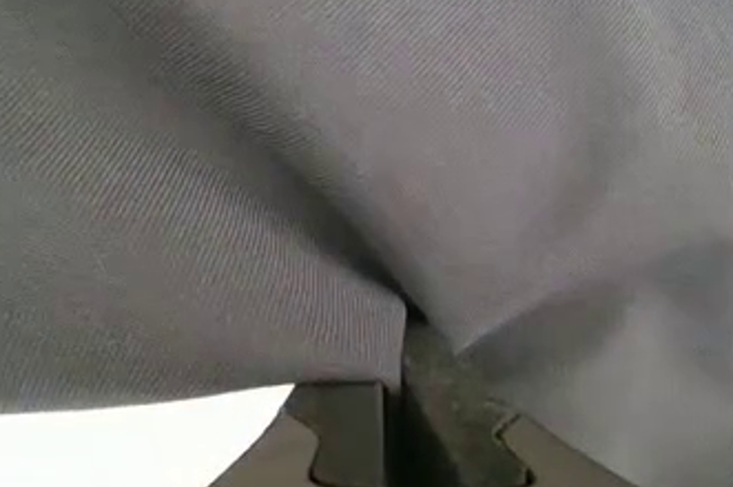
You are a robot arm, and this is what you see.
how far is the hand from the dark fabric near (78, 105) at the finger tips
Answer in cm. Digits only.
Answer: 5.6
